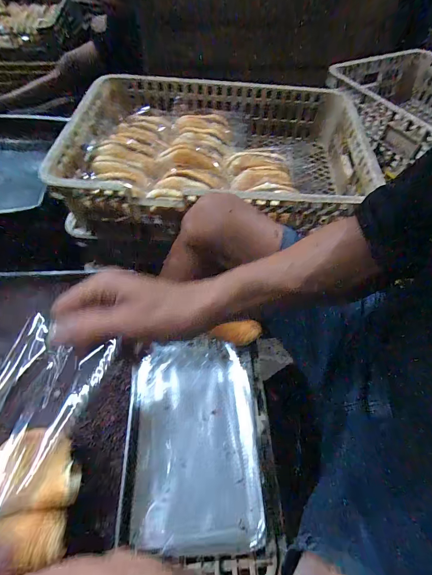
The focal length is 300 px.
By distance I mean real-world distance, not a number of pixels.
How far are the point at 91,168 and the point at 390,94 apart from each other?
3.134 feet

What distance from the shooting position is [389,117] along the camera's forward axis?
0.690 metres

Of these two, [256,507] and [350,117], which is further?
[350,117]

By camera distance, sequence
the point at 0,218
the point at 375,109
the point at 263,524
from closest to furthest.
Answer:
1. the point at 263,524
2. the point at 0,218
3. the point at 375,109

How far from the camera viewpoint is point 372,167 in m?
0.541

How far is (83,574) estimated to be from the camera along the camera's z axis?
0.505ft

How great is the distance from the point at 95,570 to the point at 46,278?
20.06 inches

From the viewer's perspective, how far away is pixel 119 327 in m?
0.224

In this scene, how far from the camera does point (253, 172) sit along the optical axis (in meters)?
0.604

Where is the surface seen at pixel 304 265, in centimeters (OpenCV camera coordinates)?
(8.8, -2.2, 29.1)

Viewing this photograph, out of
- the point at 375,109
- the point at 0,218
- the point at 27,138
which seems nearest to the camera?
the point at 0,218

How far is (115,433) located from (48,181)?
0.408 metres

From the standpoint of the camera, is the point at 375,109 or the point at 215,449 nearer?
the point at 215,449

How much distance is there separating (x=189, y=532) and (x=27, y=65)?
1765 mm

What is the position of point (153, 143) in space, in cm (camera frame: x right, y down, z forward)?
(-14.6, -33.9, 69.6)

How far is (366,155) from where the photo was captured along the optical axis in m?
0.574

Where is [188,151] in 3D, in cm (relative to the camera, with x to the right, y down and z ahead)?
(-5.8, -28.7, 62.5)

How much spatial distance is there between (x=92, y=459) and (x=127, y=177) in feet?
1.587

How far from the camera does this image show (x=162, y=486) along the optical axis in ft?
1.295

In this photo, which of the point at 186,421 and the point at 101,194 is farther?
the point at 101,194

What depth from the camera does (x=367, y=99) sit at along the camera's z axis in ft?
2.376

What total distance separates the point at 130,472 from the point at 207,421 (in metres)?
0.116

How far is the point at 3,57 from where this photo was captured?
1411 mm
